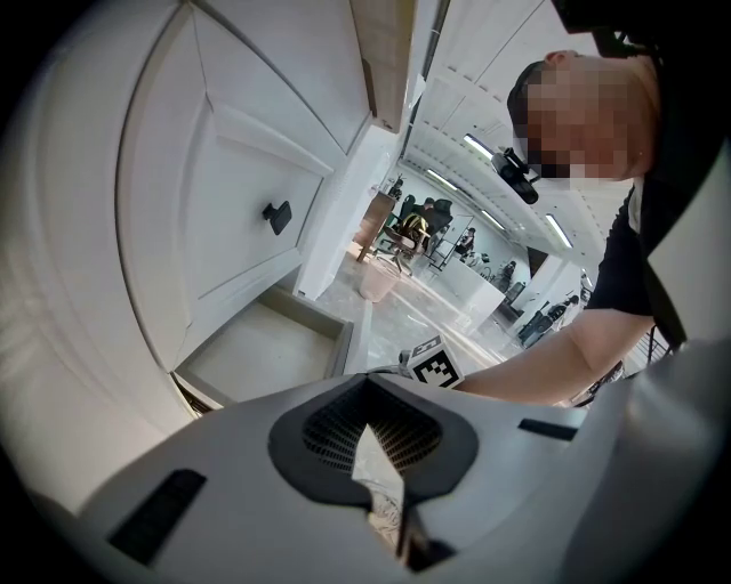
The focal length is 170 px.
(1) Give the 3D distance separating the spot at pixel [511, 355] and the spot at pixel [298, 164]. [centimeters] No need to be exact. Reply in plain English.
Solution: About 330cm, straight-line.
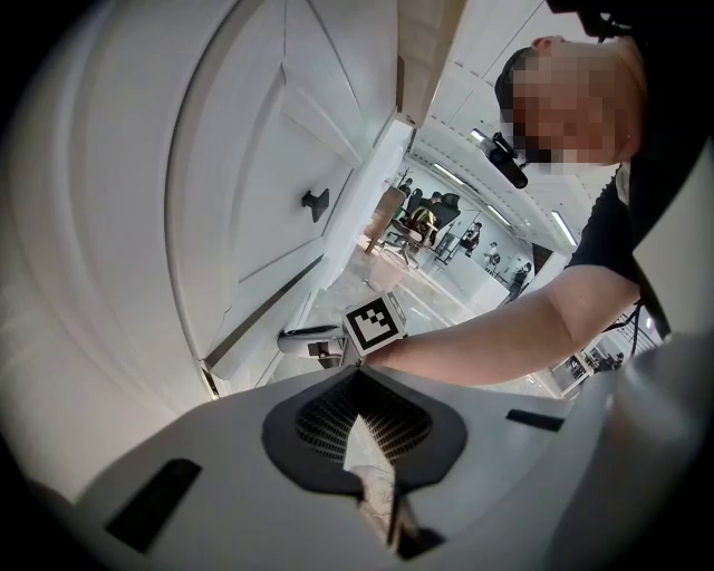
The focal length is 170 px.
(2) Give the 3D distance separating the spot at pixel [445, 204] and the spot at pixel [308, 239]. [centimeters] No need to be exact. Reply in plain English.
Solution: About 263cm, straight-line.
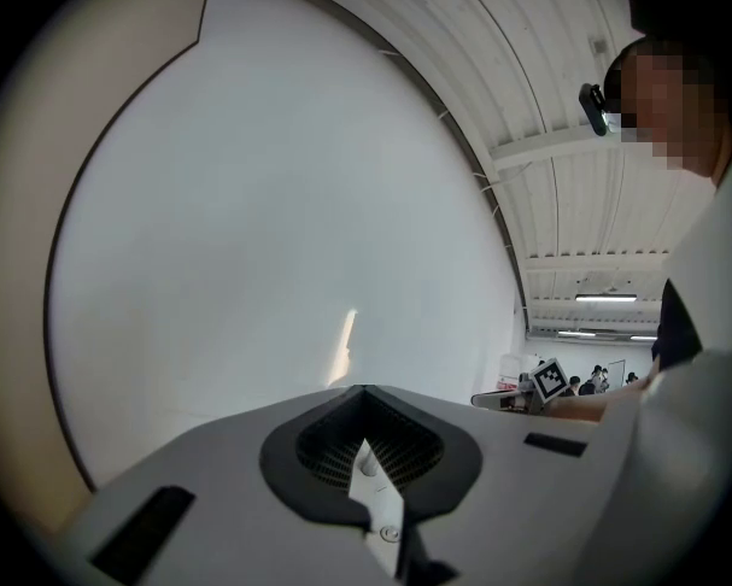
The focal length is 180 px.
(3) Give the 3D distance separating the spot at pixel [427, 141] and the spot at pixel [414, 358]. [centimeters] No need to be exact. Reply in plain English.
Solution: About 114cm, straight-line.
